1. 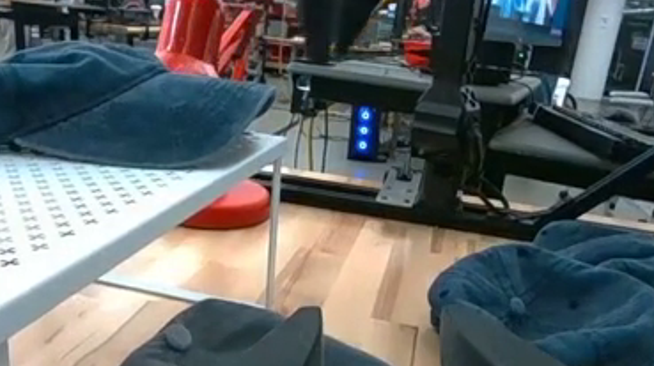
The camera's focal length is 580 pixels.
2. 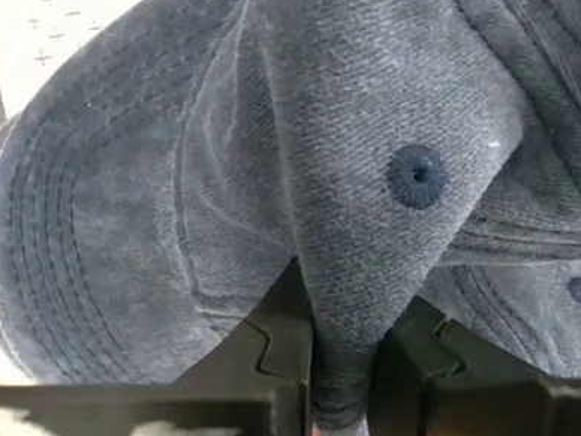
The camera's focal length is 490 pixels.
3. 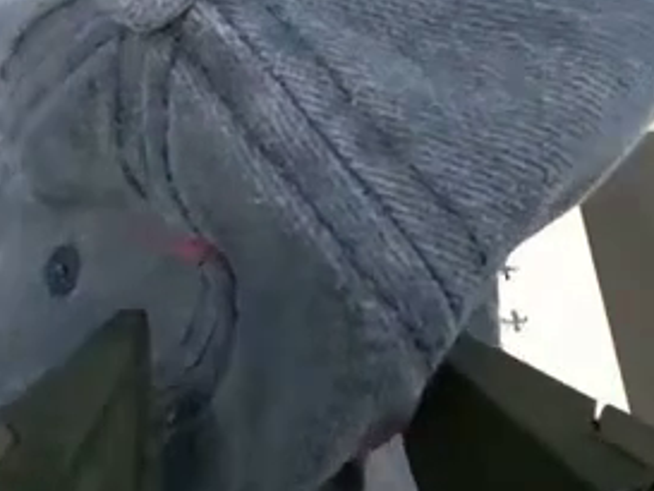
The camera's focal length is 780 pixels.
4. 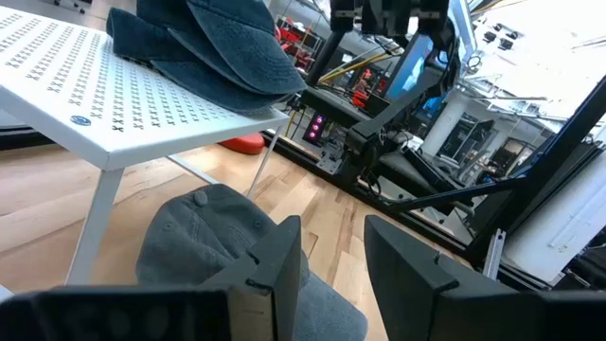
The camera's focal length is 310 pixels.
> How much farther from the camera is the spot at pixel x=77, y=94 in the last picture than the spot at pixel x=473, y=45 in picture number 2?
10.3 cm
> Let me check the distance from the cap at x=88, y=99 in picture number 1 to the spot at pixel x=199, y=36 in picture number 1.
22.7 cm
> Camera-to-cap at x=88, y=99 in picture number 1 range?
33.8 cm
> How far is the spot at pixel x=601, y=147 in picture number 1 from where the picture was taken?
86.9 cm
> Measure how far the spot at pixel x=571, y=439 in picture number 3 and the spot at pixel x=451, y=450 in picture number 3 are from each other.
2.1 cm
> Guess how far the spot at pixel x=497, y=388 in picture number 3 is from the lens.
8.3 cm
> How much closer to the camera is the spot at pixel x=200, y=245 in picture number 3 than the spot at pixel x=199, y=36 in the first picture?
45.1 cm
